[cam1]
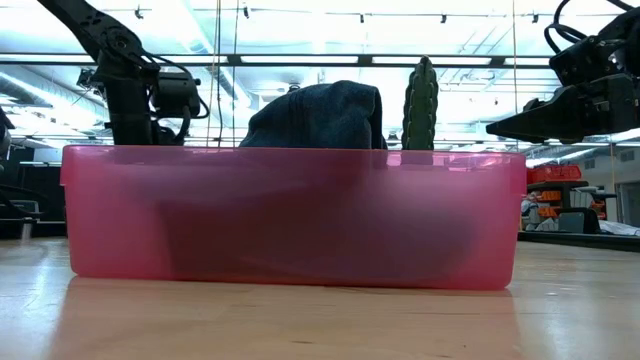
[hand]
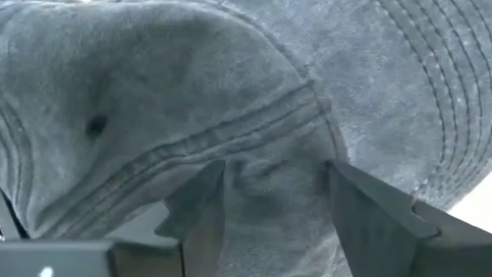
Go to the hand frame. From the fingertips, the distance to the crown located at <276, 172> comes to 0.3 cm.
